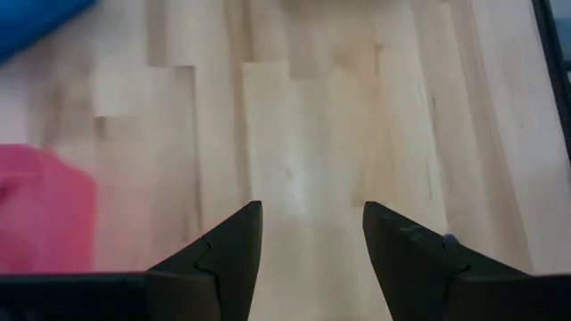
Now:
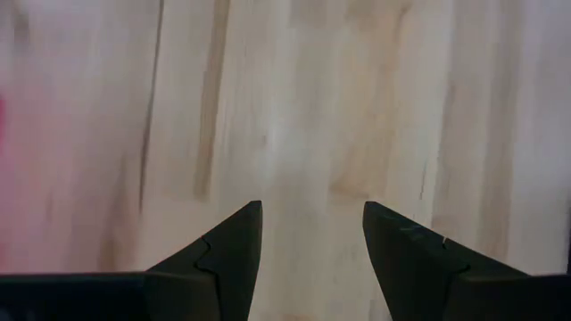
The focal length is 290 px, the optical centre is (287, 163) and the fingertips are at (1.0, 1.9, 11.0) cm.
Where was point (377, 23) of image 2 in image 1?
[358, 62]
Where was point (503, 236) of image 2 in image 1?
[517, 225]
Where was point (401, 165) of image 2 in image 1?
[406, 171]
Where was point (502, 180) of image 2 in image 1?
[501, 172]
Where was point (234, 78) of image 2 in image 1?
[257, 128]
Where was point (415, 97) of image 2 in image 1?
[404, 113]
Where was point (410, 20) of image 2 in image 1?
[385, 55]
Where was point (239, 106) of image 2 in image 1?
[265, 150]
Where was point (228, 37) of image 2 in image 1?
[247, 98]
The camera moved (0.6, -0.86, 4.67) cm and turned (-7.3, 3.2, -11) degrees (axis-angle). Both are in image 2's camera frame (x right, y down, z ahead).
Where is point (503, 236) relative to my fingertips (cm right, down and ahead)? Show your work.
In image 1: (517, 225)
Lens distortion: small
Corrected for the turn = (517, 225) rotated by (7.3, -3.2, 11) degrees = (475, 224)
Parallax in x = 475 − 503 = -28 px
Pixels from centre = 475 − 287 = 188 px
Depth = (focal length × move right − pixels from centre × move ahead) / parallax = (290 × 0.6 − 188 × 4.67) / (-28) = (174 − 877.96) / (-28) = -703.96 / (-28) = 25.1 cm
Right of the camera ≈ 19.0 cm
Down from the camera ≈ 6.5 cm
From the fingertips = (right, down, depth) − fingertips = (19.0, 6.5, 25.1) − (1.0, 1.9, 11.0) = (18.0, 4.6, 14.1) cm
If I closed now, would that point be between the fingertips? no
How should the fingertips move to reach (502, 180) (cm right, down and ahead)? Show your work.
In image 1: (501, 172)
Lens distortion: small
Corrected for the turn = (501, 172) rotated by (7.3, -3.2, 11) degrees = (474, 173)
Parallax in x = 474 − 502 = -28 px
Pixels from centre = 474 − 287 = 187 px
Depth = (focal length × move right − pixels from centre × move ahead) / parallax = (290 × 0.6 − 187 × 4.67) / (-28) = (174 − 873.29) / (-28) = -699.29 / (-28) = 25.0 cm
Right of the camera ≈ 18.8 cm
Down from the camera ≈ 1.5 cm
From the fingertips = (right, down, depth) − fingertips = (18.8, 1.5, 25.0) − (1.0, 1.9, 11.0) = (17.8, -0.4, 14.0) cm
If I closed now, would that point be between the fingertips? no
